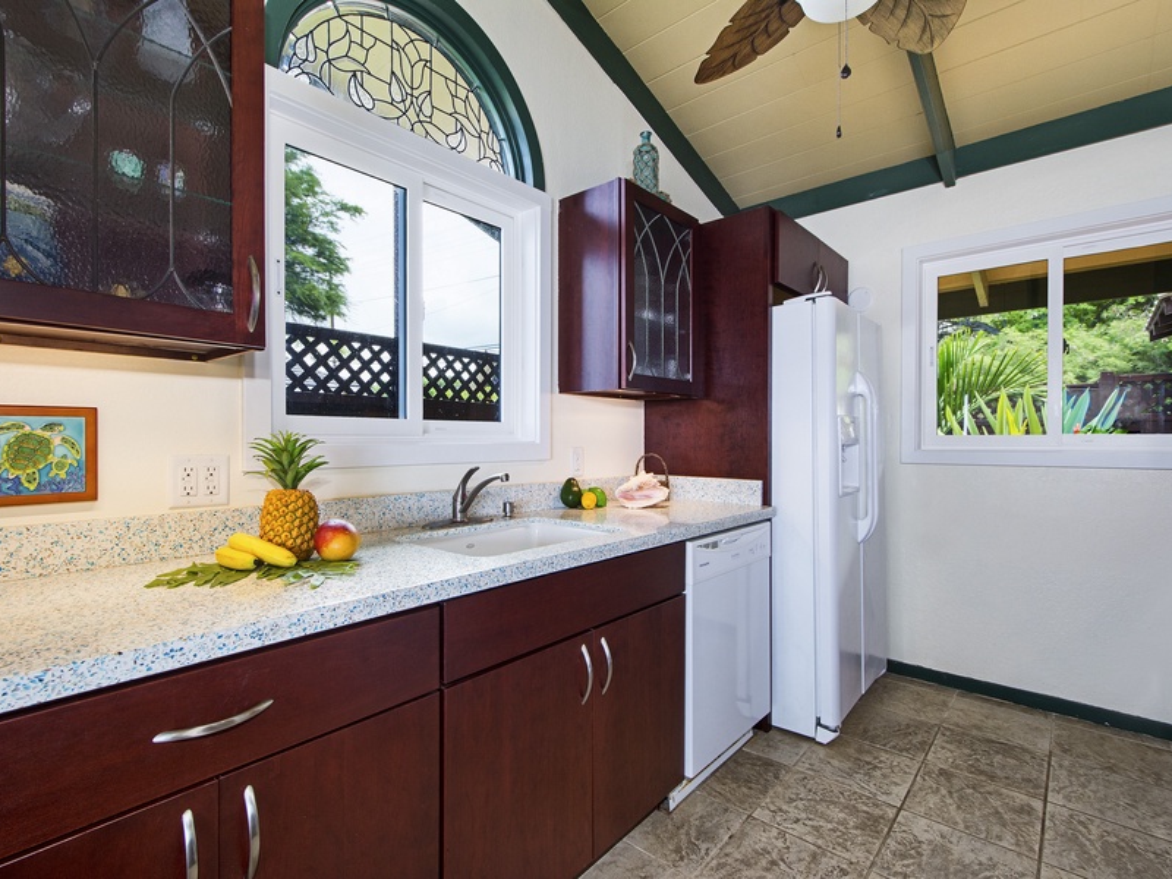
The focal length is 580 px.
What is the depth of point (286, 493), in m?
1.271
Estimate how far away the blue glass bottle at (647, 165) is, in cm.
255.3
